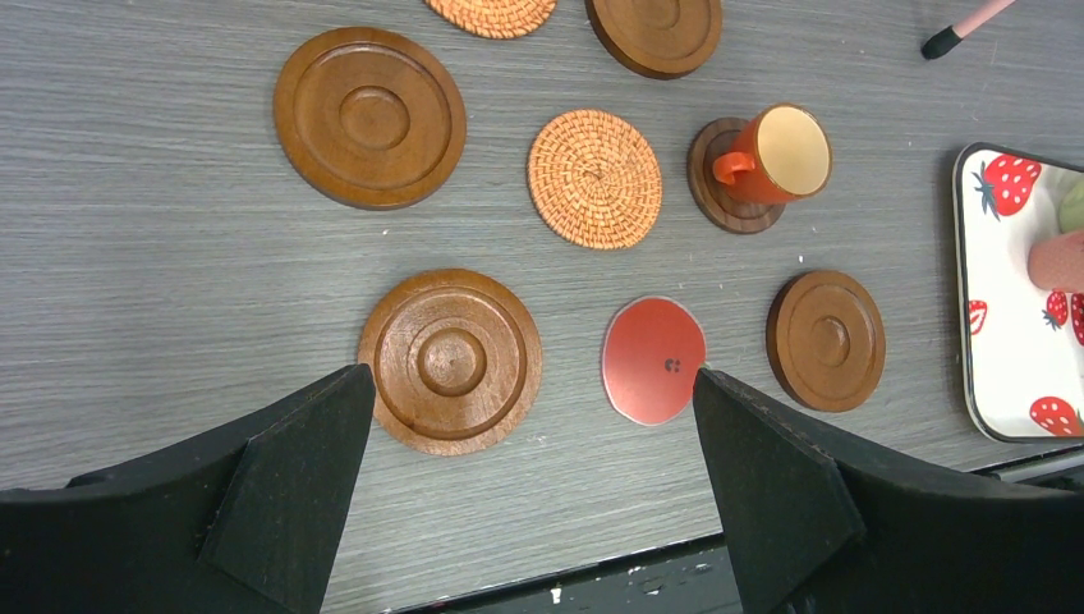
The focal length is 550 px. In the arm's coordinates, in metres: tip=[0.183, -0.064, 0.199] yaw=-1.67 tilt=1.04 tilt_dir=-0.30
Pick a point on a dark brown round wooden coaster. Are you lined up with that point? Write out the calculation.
Dark brown round wooden coaster: at (371, 114)
Going straight down, the gripper lands at: (432, 379)
Gap right in the image: about -0.041 m
Gap up in the image: about 0.156 m
Image right, in the arm's axes = (cos(yaw), sin(yaw)) = (cos(-1.67), sin(-1.67)) = (-0.099, -0.995)
Image up, in the arm's axes = (-sin(yaw), cos(yaw)) = (0.995, -0.099)
Move = gap right * image right + gap up * image up = -0.041 * (-0.099, -0.995) + 0.156 * (0.995, -0.099) = (0.159, 0.025) m
Goal = tip + move = (0.183, -0.064) + (0.159, 0.025) = (0.342, -0.039) m
Length of the move = sqrt(0.159^2 + 0.025^2) = 0.161 m
Lined up (within 0.02 m)? 0.161 >= 0.02, so no
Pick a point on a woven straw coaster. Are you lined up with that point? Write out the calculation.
Woven straw coaster: at (592, 165)
Going straight down, the gripper lands at: (432, 379)
Gap right in the image: about 0.102 m
Gap up in the image: about 0.143 m
Image right, in the arm's axes = (cos(yaw), sin(yaw)) = (cos(-1.67), sin(-1.67)) = (-0.099, -0.995)
Image up, in the arm's axes = (-sin(yaw), cos(yaw)) = (0.995, -0.099)
Move = gap right * image right + gap up * image up = 0.102 * (-0.099, -0.995) + 0.143 * (0.995, -0.099) = (0.132, -0.116) m
Goal = tip + move = (0.183, -0.064) + (0.132, -0.116) = (0.315, -0.180) m
Length of the move = sqrt(0.132^2 + (-0.116)^2) = 0.176 m
Lined up (within 0.02 m)? 0.176 >= 0.02, so no
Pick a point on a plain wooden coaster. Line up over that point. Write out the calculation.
Plain wooden coaster: at (826, 329)
Going straight down, the gripper lands at: (432, 379)
Gap right in the image: about 0.301 m
Gap up in the image: about 0.038 m
Image right, in the arm's axes = (cos(yaw), sin(yaw)) = (cos(-1.67), sin(-1.67)) = (-0.099, -0.995)
Image up, in the arm's axes = (-sin(yaw), cos(yaw)) = (0.995, -0.099)
Move = gap right * image right + gap up * image up = 0.301 * (-0.099, -0.995) + 0.038 * (0.995, -0.099) = (0.008, -0.303) m
Goal = tip + move = (0.183, -0.064) + (0.008, -0.303) = (0.191, -0.367) m
Length of the move = sqrt(0.008^2 + (-0.303)^2) = 0.303 m
Lined up before the move (within 0.02 m)? 0.303 >= 0.02, so no
